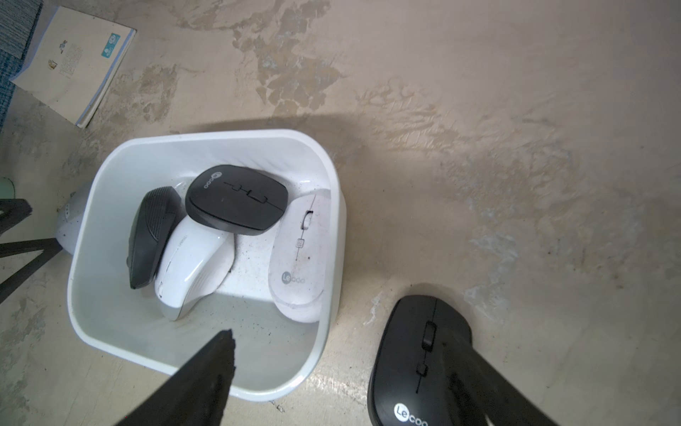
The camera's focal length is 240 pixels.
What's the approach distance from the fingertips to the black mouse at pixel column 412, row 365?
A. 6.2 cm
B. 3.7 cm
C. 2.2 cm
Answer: B
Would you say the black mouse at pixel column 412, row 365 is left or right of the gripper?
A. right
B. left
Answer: A
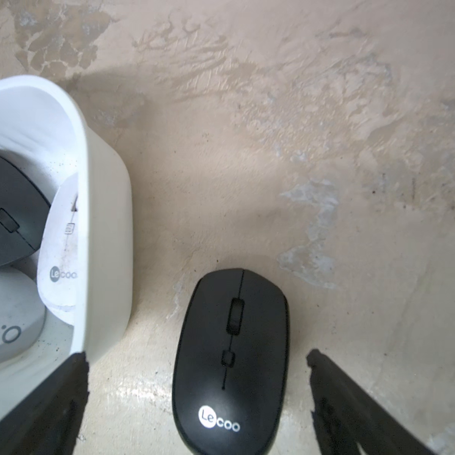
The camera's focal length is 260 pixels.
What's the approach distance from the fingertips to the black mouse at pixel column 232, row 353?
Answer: 2.8 cm.
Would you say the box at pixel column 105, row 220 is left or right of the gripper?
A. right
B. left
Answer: B
